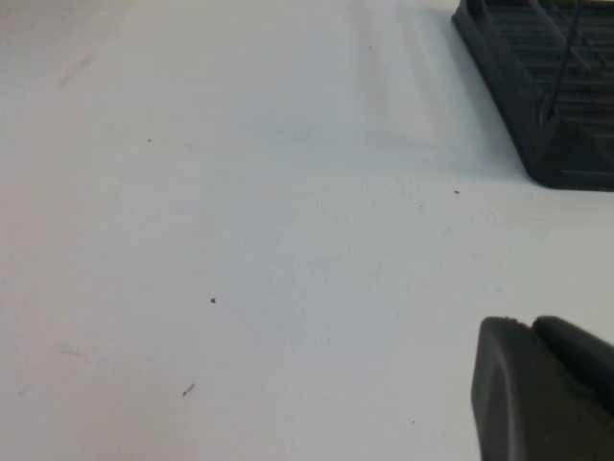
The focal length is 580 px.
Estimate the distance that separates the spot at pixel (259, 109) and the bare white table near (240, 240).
157 mm

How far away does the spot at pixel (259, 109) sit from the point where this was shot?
465 mm

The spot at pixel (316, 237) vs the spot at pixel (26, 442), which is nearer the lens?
the spot at pixel (26, 442)

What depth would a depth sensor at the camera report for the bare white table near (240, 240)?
347 mm

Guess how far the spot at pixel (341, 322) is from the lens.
298 mm

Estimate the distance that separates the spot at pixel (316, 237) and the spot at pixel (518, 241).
119 mm

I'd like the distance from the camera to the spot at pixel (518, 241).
345 mm

